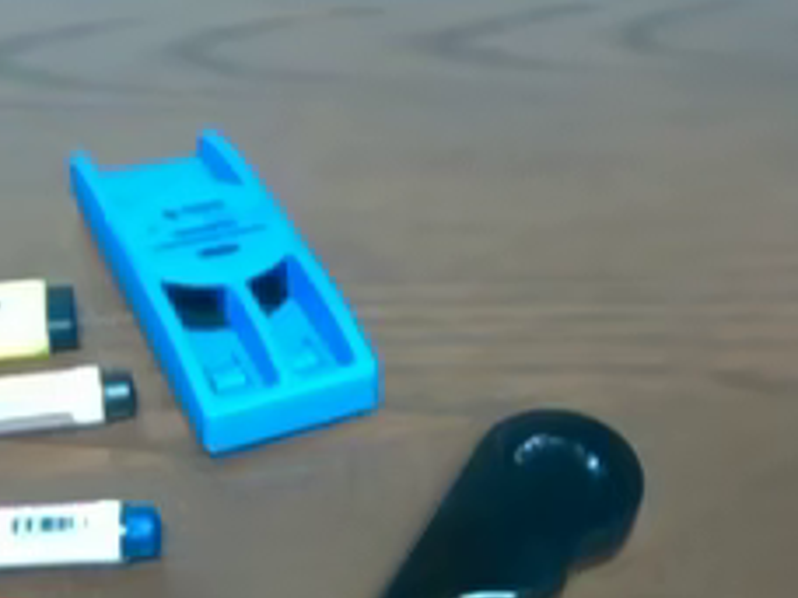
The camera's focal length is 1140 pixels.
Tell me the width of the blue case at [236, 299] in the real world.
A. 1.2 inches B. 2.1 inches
B
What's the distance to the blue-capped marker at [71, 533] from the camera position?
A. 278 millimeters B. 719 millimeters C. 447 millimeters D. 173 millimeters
A
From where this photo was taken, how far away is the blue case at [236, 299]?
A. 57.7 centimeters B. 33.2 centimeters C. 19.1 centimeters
B
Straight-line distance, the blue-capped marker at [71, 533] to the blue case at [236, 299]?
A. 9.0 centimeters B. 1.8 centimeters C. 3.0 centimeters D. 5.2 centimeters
A
